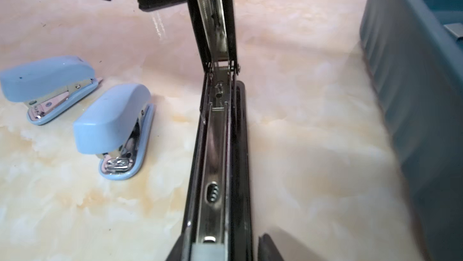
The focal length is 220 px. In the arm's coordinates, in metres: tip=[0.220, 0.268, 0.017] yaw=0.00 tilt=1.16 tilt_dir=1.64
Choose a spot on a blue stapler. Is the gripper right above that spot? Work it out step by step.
Blue stapler: pixel (113, 126)
Going straight down, the gripper lands at: (221, 246)
Offset right in the picture ≈ -0.056 m
Offset up in the picture ≈ 0.052 m
Picture right, in the arm's axes = (cos(yaw), sin(yaw)) = (cos(0.00), sin(0.00)) = (1.000, 0.000)
Picture up, in the arm's axes = (-sin(yaw), cos(yaw)) = (0.000, 1.000)
Move = offset right * picture right + offset up * picture up = -0.056 * (1.000, 0.000) + 0.052 * (0.000, 1.000) = (-0.056, 0.052) m
Goal = tip + move = (0.220, 0.268) + (-0.056, 0.052) = (0.164, 0.320) m
Distance to move = sqrt((-0.056)^2 + 0.052^2) = 0.076 m
Lined up (within 0.02 m)? 0.076 >= 0.02, so no
